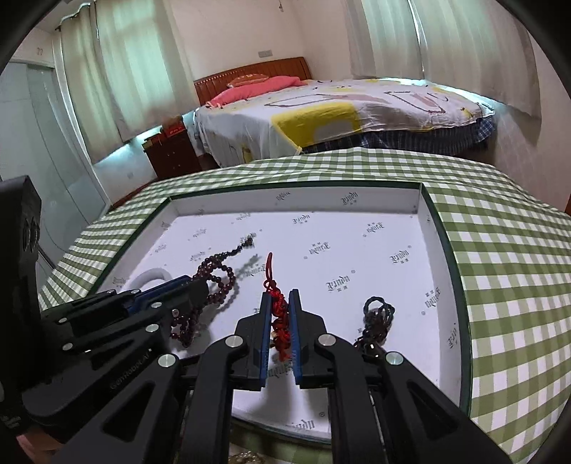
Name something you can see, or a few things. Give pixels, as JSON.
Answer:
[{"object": "dark braided cord", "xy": [375, 318]}, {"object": "red knotted cord charm", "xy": [277, 307]}]

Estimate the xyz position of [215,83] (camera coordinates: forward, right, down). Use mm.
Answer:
(1790, -680, -1722)

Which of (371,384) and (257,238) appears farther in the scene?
(257,238)

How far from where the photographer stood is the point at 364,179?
0.652 feet

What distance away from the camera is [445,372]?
0.275 ft

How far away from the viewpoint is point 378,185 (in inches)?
7.67

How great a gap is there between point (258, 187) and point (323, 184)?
0.241ft

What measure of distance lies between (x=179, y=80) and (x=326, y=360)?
2497mm

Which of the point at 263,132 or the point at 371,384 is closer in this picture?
the point at 371,384

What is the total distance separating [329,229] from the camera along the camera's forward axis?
0.686ft

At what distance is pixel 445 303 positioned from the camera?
0.362 ft

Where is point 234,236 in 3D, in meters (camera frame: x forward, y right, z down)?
(0.237, -0.049, -0.010)

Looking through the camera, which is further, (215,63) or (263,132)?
(215,63)

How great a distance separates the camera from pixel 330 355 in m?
0.070

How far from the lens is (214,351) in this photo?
0.071 meters

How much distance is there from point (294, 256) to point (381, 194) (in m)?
0.108

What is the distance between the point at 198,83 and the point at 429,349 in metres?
2.578

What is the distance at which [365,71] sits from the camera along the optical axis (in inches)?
52.71
